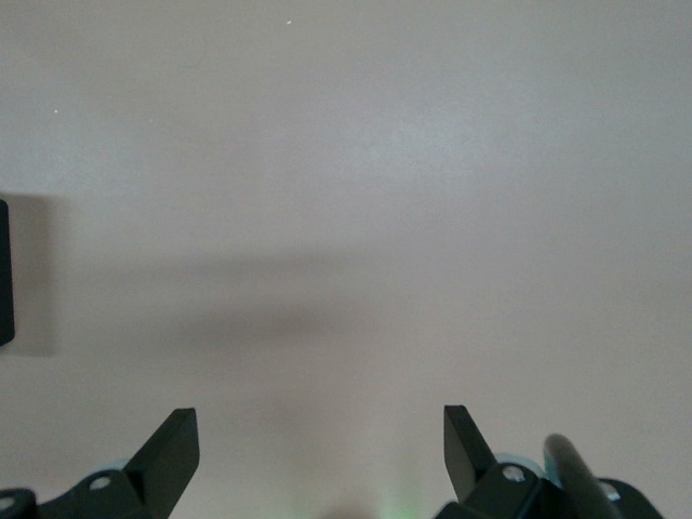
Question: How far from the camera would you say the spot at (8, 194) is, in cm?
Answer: 62.5 cm

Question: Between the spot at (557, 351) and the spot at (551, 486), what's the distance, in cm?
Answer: 60.5 cm

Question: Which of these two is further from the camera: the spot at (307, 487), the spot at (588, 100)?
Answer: the spot at (307, 487)

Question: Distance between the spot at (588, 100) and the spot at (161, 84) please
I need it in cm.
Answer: 60.7 cm

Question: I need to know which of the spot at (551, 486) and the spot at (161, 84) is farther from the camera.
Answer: the spot at (161, 84)

